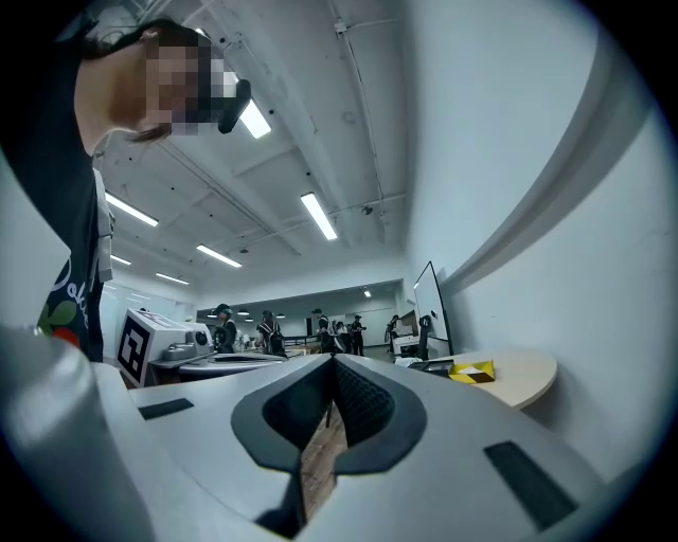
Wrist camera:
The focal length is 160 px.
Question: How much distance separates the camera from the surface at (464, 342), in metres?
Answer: 1.551 metres

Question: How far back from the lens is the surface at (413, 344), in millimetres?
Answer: 2787 millimetres

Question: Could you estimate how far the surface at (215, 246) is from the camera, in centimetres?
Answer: 406.1 centimetres

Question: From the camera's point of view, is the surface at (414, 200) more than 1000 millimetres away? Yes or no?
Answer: yes

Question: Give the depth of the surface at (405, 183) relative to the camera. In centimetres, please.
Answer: 230.4 centimetres

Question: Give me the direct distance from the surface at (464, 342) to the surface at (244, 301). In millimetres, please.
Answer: 5757 millimetres

